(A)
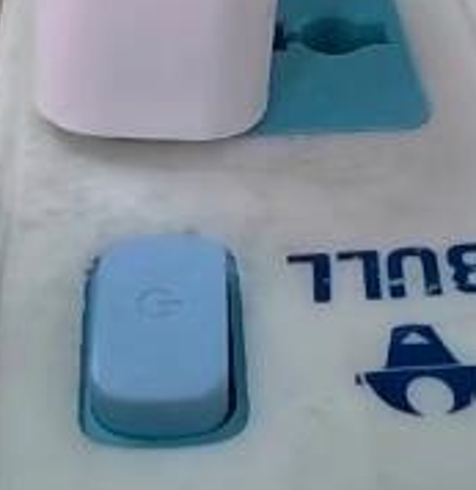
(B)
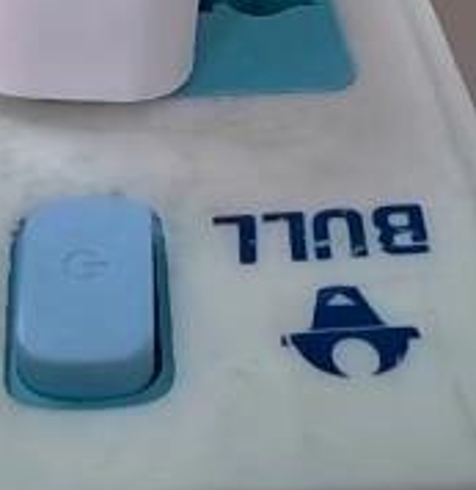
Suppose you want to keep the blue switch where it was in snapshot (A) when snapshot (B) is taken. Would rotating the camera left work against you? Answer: no
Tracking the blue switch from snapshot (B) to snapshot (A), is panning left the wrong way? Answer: yes
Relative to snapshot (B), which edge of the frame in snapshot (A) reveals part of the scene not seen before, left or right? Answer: left
